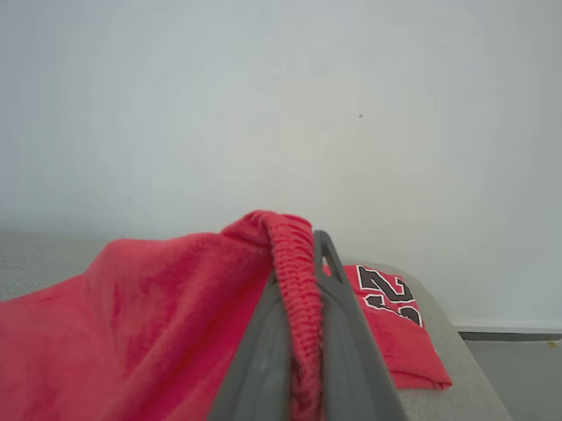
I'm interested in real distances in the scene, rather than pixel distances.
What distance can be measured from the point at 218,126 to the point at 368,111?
0.243 metres

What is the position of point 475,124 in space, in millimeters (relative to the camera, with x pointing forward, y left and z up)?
(457, -329, 149)

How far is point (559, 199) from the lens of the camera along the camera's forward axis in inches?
19.64

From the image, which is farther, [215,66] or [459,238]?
[459,238]

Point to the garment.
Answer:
(136, 327)

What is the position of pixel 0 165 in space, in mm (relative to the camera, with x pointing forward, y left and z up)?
(527, 469, 74)

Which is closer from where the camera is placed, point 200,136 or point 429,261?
point 200,136

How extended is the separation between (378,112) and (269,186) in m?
0.222

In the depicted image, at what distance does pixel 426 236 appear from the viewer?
54.7 centimetres

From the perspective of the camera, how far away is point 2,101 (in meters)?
0.485

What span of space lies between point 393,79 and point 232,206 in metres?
0.343

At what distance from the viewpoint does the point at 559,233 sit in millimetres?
530

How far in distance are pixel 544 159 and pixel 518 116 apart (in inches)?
4.24

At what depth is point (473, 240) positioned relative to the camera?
0.545m

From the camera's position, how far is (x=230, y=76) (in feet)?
1.496

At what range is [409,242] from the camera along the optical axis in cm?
55.5

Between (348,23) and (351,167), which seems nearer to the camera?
(348,23)

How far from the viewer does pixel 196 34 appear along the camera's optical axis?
43.7cm
